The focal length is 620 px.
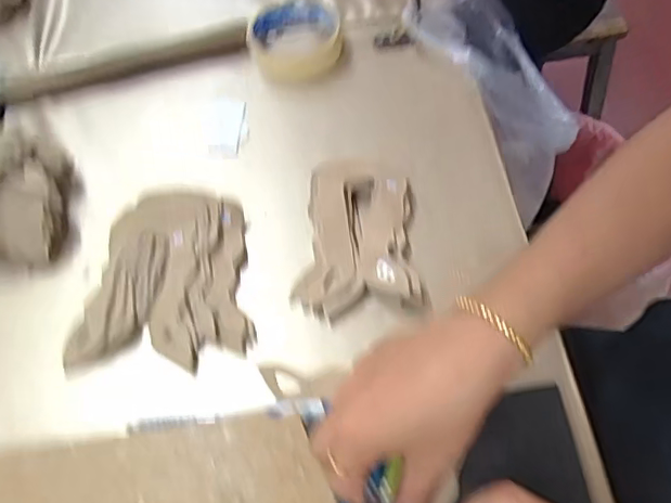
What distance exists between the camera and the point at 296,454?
0.365m

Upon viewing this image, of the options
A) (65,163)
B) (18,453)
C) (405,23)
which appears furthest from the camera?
(405,23)

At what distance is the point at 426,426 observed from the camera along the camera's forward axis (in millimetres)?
306

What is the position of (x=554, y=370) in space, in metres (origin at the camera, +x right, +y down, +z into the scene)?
(0.140, 0.076, 0.382)

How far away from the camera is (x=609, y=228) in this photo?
0.336 metres

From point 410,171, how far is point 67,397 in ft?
1.037

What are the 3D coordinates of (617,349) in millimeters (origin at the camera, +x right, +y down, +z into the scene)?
(230, 80, 485)

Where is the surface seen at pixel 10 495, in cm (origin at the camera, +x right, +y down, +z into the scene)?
(-19.1, 14.4, 37.6)

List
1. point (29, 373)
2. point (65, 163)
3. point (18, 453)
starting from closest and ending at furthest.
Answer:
point (18, 453) → point (29, 373) → point (65, 163)

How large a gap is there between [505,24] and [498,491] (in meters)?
0.538

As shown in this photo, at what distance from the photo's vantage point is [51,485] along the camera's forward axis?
1.237 ft

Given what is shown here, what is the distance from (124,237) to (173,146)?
130mm

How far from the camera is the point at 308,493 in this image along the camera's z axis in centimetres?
35.5

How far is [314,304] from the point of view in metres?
0.445

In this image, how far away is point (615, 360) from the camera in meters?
0.475

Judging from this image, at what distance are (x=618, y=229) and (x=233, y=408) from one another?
0.264 meters

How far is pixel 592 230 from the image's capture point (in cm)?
33.8

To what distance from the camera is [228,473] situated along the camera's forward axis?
365 mm

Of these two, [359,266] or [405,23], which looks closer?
[359,266]

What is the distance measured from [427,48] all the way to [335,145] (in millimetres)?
124

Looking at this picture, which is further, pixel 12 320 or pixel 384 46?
pixel 384 46

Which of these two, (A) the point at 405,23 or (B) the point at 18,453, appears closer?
(B) the point at 18,453

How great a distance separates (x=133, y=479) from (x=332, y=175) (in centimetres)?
25.3
